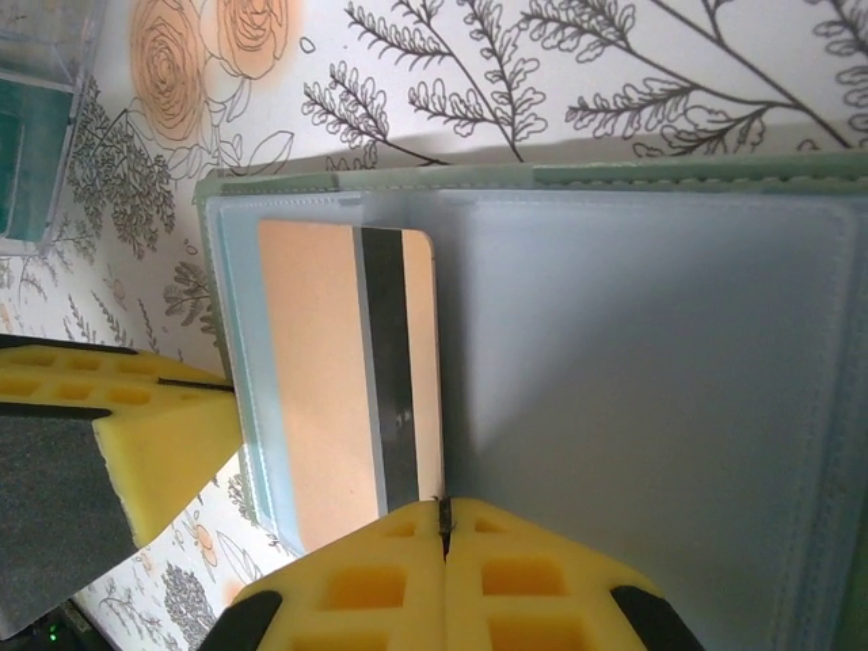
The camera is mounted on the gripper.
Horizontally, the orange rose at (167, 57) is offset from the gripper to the left.
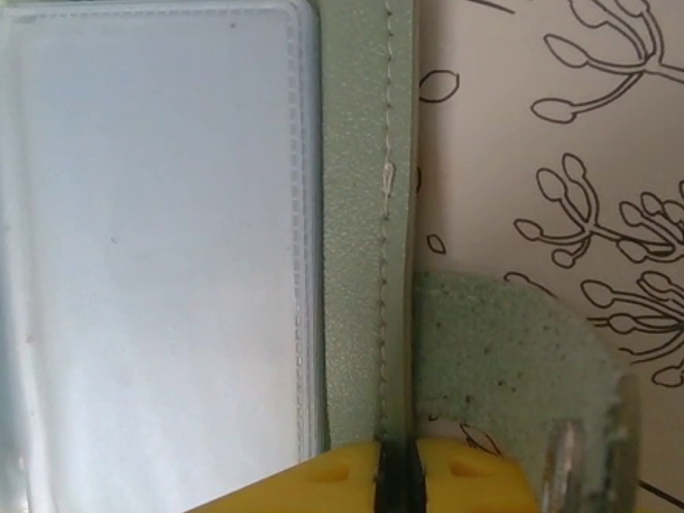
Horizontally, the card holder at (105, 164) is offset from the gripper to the left.
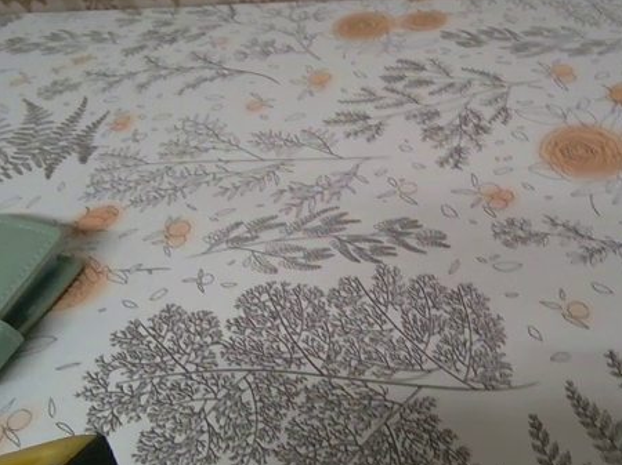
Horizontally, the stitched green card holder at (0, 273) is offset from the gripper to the left.
